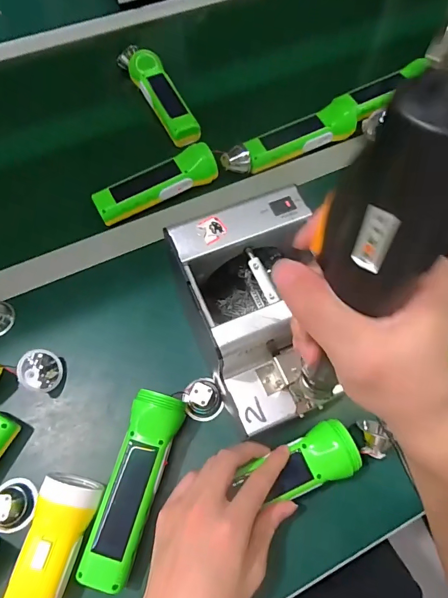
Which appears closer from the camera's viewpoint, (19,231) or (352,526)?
(352,526)

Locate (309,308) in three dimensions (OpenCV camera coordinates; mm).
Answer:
(41, 5, 182)

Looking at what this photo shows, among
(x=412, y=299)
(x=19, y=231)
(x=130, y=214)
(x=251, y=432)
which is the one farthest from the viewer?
(x=19, y=231)

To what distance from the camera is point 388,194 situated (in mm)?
133

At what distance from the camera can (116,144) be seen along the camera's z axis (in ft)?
2.303

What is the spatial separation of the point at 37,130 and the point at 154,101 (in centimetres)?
20.2

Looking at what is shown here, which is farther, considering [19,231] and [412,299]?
[19,231]

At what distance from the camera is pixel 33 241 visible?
0.634 m

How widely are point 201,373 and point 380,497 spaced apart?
8.51 inches

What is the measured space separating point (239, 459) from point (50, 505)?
0.169 metres

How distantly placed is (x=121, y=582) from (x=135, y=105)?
2.329 feet

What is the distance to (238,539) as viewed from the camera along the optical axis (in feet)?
0.899

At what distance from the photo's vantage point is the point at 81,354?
1.390 feet

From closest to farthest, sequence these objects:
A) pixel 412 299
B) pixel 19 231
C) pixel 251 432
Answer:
pixel 412 299, pixel 251 432, pixel 19 231

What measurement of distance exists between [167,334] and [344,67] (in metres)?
0.945

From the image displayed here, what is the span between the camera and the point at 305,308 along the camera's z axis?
0.183m

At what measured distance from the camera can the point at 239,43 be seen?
0.952m

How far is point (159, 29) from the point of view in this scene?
0.722 m

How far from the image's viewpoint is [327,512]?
1.190ft

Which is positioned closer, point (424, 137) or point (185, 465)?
point (424, 137)

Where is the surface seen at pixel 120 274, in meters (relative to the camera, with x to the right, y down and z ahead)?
(-0.121, -0.028, 0.445)

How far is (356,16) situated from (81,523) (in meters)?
1.141

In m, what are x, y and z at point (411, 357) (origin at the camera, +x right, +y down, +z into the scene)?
(0.093, 0.029, 0.187)
